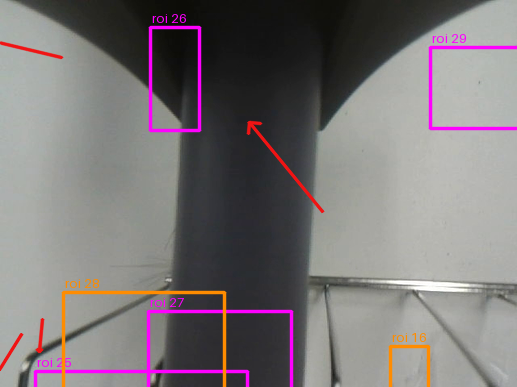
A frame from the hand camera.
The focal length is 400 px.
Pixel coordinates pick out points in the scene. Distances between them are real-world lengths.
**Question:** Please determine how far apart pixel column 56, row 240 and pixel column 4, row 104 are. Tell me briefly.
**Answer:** roughly 3.3 in

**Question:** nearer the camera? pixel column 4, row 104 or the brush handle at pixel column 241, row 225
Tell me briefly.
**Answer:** It's the brush handle at pixel column 241, row 225.

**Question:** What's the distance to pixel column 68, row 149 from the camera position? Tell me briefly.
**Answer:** Close to 8.6 in.

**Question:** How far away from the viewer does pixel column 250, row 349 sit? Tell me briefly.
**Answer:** I'd estimate 3.4 in.

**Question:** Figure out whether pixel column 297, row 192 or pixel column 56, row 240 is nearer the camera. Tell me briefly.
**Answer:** Pixel column 297, row 192, I think.

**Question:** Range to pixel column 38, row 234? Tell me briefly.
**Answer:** The camera is 8.6 in from pixel column 38, row 234.

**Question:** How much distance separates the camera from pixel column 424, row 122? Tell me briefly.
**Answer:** Maybe 7.6 in.

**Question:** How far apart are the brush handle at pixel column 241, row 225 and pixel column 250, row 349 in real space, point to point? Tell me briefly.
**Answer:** About 1.0 in apart.

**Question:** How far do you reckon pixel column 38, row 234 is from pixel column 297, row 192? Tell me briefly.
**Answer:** About 7.2 in.

